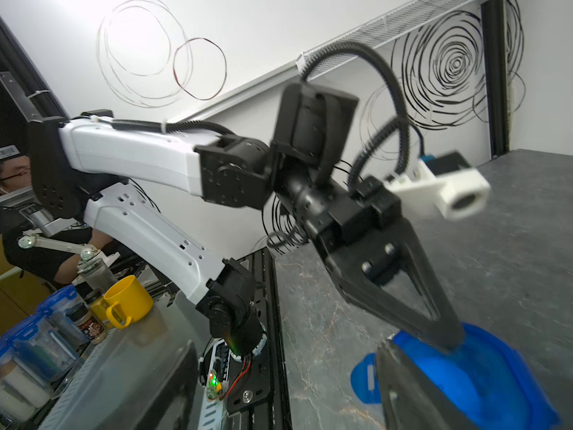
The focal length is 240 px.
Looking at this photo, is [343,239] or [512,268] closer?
[343,239]

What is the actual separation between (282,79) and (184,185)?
0.411 meters

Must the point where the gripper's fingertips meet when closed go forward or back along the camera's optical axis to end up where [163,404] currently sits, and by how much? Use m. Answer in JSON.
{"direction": "back", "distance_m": 0.028}

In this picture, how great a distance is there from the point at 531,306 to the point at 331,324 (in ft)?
0.875

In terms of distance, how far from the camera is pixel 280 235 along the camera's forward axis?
2.354 ft

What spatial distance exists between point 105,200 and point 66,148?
0.068m

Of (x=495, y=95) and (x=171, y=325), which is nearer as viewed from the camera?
(x=171, y=325)

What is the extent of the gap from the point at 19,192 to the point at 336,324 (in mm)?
757

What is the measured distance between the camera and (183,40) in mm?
536

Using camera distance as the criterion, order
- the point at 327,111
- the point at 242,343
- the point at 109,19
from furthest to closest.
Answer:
the point at 109,19 → the point at 242,343 → the point at 327,111

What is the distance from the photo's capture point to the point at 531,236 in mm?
391

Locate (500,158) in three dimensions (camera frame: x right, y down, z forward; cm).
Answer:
(55.7, -13.6, 61.7)

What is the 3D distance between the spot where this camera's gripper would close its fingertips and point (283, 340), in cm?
35.6

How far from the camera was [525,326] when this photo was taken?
11.45 inches

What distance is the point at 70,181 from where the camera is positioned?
0.294 metres

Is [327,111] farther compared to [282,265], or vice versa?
[282,265]

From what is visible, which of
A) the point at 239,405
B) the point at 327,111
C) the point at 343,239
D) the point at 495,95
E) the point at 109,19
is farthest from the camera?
the point at 495,95

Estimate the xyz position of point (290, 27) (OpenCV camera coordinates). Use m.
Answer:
(0.009, -0.398, 0.544)

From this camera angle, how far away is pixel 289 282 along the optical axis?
54.5cm

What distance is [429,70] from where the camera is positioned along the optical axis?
614mm

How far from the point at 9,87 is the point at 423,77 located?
3.115 feet

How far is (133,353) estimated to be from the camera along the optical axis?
0.549 meters

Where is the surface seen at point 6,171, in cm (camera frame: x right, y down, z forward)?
(-68.1, -10.0, 58.8)

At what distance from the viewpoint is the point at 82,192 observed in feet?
1.006

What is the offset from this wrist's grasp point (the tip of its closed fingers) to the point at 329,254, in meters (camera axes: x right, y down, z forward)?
(0.032, -0.022, 0.089)

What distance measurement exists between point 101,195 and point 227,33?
432mm

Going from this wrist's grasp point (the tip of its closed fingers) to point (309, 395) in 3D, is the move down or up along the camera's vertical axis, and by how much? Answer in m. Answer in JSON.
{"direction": "down", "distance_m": 0.178}
